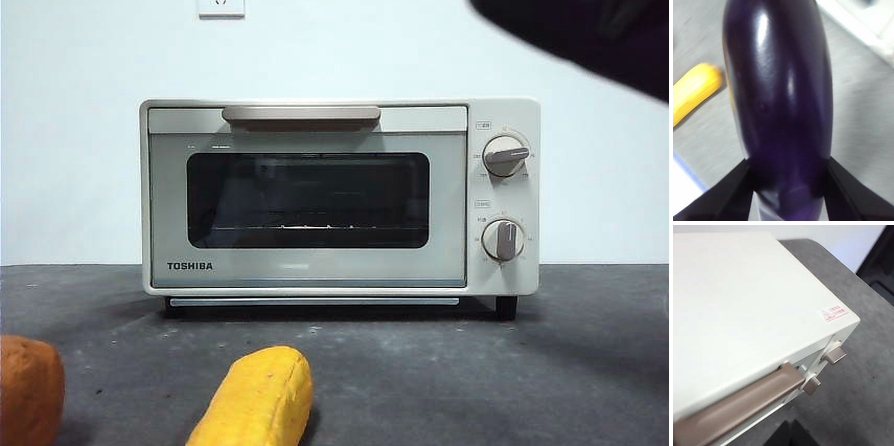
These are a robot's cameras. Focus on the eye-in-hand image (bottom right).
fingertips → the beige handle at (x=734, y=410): 4.4in
